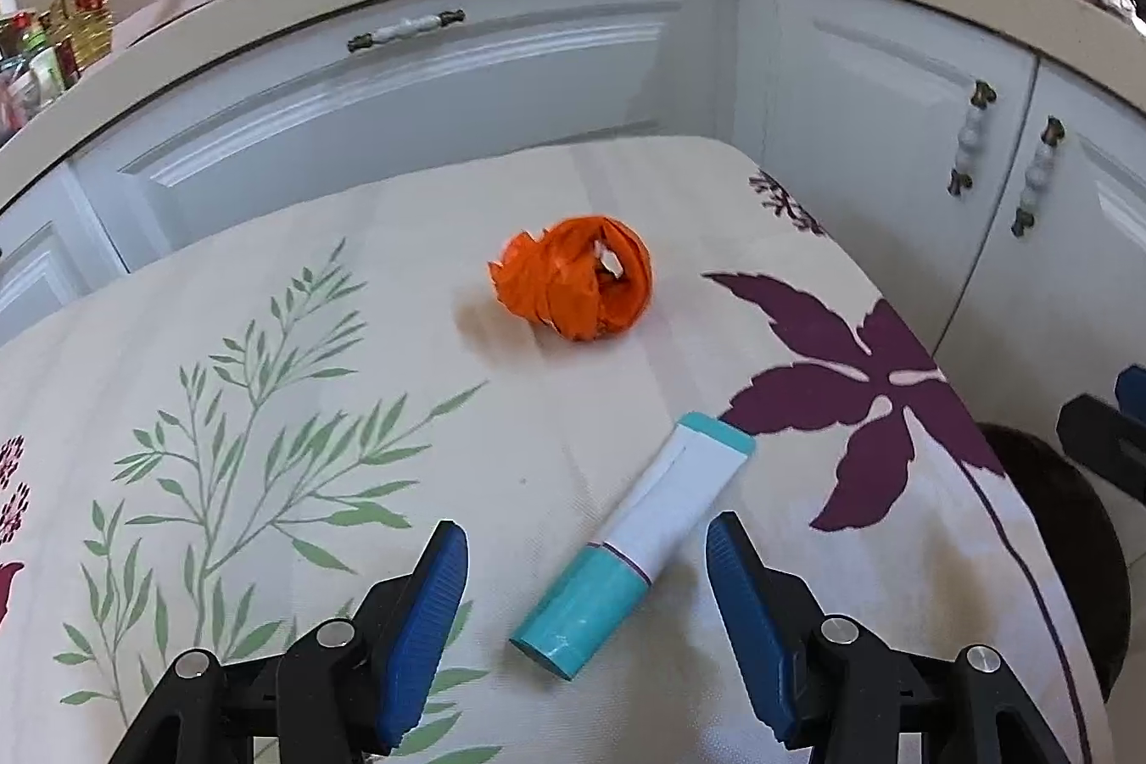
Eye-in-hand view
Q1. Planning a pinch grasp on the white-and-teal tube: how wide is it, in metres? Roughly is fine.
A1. 0.02 m

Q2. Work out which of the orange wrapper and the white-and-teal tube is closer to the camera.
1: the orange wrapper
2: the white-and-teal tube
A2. 2: the white-and-teal tube

